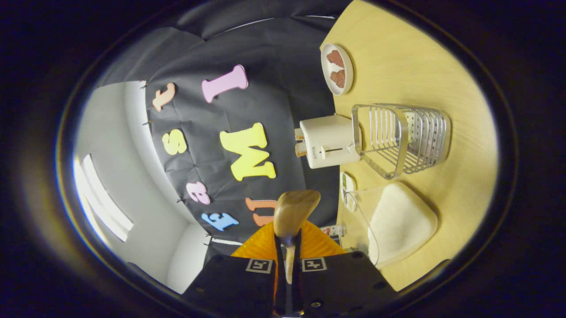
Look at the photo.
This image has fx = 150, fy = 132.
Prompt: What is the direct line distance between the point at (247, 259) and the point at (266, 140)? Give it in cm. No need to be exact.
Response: 70 centimeters

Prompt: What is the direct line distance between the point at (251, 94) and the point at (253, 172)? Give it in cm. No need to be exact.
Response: 50 centimeters

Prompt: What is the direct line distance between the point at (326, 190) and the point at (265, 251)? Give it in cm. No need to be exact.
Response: 78 centimeters

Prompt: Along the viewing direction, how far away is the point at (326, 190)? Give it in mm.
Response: 804 millimeters

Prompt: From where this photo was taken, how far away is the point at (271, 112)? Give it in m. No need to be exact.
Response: 0.65 meters

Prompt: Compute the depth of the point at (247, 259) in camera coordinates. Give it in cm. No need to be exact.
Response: 6 centimeters

